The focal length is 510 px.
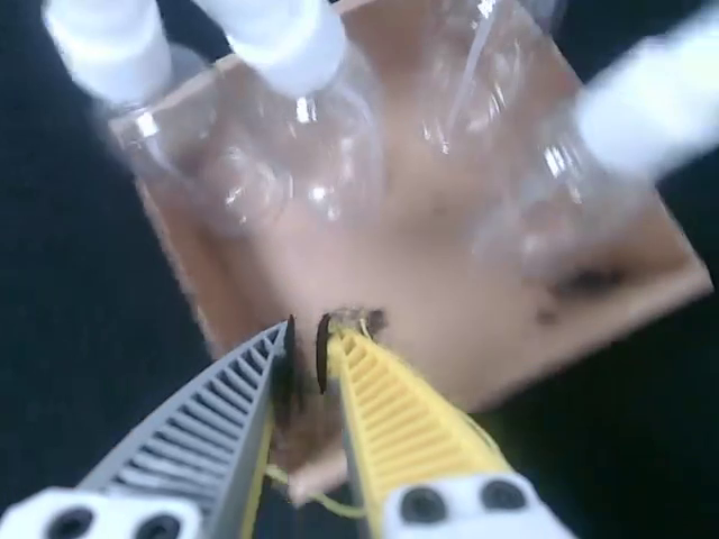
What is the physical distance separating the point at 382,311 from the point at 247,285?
0.06m

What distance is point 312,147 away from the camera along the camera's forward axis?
0.753 feet

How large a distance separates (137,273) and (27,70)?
0.12m

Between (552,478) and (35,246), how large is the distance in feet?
0.80

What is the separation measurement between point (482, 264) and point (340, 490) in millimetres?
111

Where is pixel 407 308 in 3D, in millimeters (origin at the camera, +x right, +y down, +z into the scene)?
(26, 20, 218)

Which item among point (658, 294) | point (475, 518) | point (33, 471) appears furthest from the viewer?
point (33, 471)

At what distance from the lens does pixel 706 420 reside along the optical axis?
0.659 ft

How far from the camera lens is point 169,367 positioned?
221mm

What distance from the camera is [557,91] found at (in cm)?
19.4

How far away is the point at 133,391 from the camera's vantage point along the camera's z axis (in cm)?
22.0

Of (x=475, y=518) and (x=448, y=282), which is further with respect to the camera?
(x=448, y=282)

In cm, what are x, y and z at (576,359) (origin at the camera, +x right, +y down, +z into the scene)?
(9.3, 4.0, 20.9)

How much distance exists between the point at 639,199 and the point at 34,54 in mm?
276

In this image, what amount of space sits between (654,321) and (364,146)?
14.1 cm

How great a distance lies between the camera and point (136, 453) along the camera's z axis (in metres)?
0.09

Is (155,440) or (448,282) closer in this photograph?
(155,440)

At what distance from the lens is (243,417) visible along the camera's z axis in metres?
0.10

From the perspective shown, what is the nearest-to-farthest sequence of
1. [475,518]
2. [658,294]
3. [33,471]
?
[475,518] < [658,294] < [33,471]

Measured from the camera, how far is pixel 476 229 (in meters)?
0.22

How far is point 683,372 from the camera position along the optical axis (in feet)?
0.67

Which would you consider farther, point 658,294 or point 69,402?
point 69,402

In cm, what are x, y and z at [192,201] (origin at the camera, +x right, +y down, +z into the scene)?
(-6.5, -2.5, 21.4)
